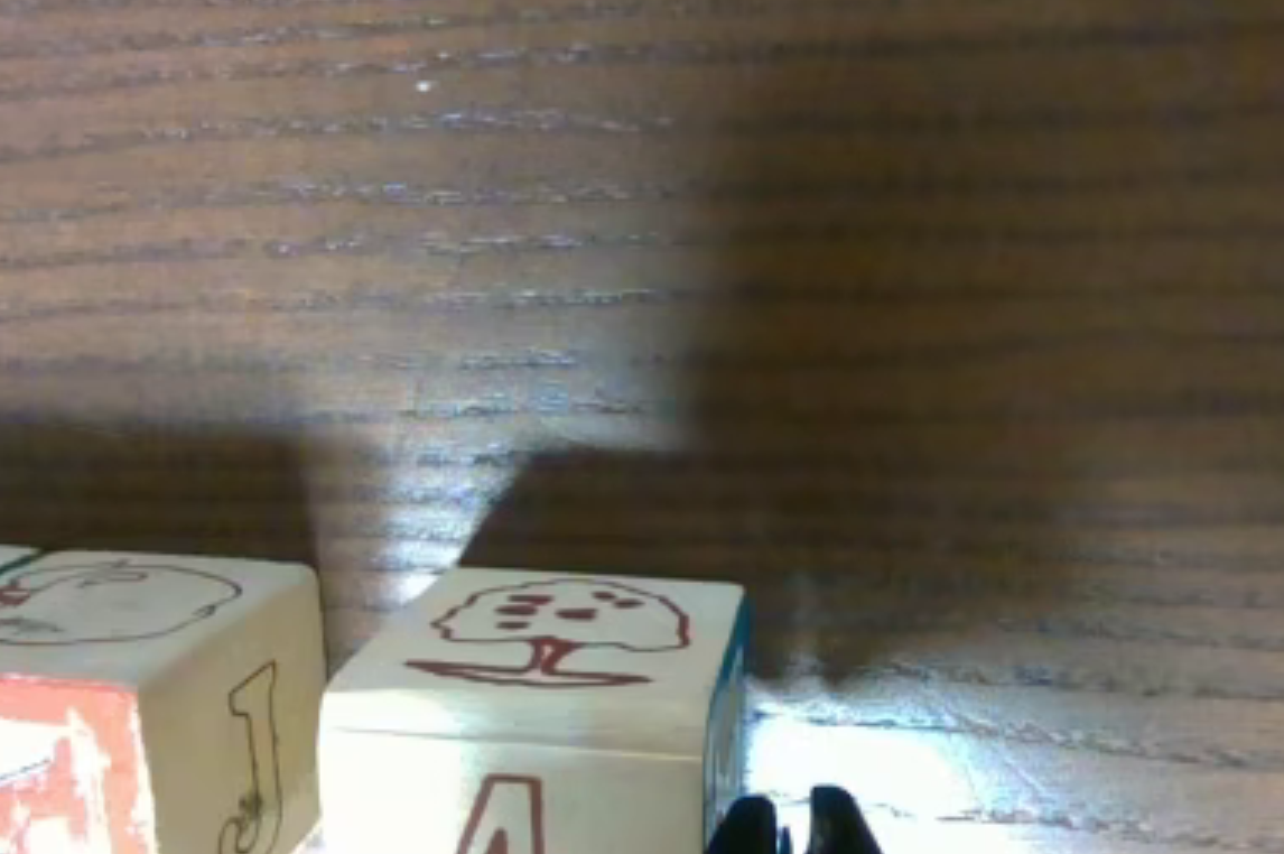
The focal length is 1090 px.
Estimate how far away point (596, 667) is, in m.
0.092
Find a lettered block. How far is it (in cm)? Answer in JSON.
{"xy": [55, 731], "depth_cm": 8.6}
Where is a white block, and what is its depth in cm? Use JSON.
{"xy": [532, 714], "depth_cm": 8.5}
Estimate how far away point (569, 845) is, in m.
0.086
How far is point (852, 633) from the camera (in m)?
0.110
